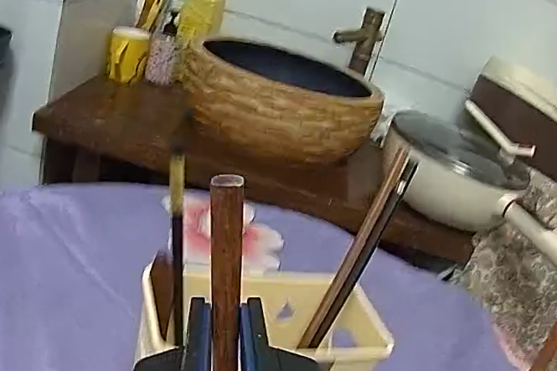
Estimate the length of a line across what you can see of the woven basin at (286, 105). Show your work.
True size ≈ 33.9 cm
Edges: (184, 76), (369, 132)
Size in the image = sqrt((369 - 184)^2 + (132 - 76)^2) = 193 px
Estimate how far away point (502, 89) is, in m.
0.948
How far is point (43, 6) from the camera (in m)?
0.836
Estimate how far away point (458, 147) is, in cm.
84.1
